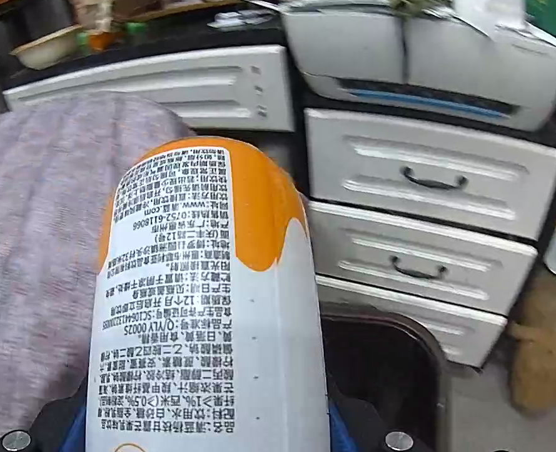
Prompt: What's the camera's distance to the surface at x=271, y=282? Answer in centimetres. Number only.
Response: 8.0

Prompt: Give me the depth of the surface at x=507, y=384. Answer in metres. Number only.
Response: 0.783

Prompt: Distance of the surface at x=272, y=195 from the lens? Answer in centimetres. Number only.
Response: 9.4

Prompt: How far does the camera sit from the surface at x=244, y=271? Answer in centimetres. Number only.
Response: 7.8

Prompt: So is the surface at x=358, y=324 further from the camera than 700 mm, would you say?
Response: No

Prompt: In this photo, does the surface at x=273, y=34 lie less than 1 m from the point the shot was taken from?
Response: Yes

